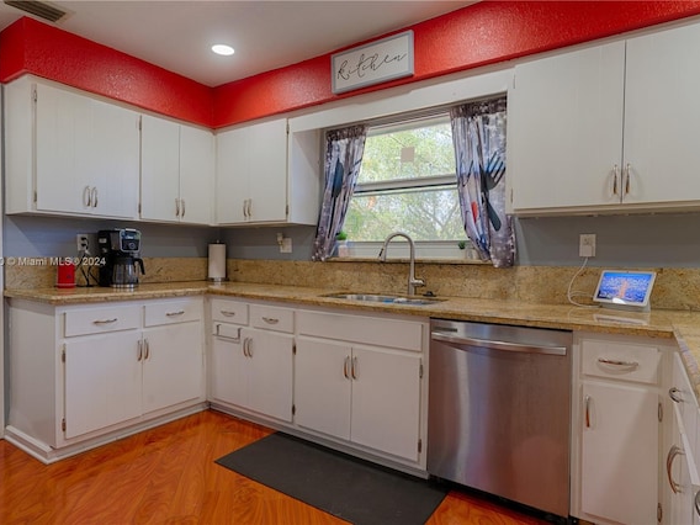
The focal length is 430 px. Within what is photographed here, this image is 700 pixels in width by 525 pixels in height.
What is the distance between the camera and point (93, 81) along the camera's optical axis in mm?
2750

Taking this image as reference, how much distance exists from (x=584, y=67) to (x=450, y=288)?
4.45ft

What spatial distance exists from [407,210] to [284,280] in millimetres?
1169

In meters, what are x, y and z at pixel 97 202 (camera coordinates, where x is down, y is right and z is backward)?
(-0.39, -1.65, -2.78)

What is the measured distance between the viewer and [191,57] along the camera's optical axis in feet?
9.83

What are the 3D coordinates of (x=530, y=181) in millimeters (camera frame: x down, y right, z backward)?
(-403, 900, -2153)

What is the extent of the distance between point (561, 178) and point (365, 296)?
56.0 inches

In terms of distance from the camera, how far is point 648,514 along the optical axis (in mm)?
1647

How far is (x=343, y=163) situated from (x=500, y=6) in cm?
139

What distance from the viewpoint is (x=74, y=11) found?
2391mm

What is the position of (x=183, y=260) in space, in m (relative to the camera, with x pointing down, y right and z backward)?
(-0.02, -1.43, -3.65)

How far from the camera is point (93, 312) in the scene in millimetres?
2414

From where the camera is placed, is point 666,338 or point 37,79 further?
point 37,79

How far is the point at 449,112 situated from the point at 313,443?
2.22 meters

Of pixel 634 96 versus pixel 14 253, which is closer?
pixel 634 96

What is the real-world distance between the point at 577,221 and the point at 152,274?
303cm

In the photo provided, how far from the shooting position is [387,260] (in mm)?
2954

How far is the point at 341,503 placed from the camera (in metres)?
1.99

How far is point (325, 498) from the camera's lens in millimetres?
2022

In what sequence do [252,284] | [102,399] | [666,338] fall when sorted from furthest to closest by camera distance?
[252,284]
[102,399]
[666,338]

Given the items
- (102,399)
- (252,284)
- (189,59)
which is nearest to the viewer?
(102,399)

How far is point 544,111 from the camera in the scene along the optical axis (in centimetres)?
212

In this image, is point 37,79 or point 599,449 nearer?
point 599,449
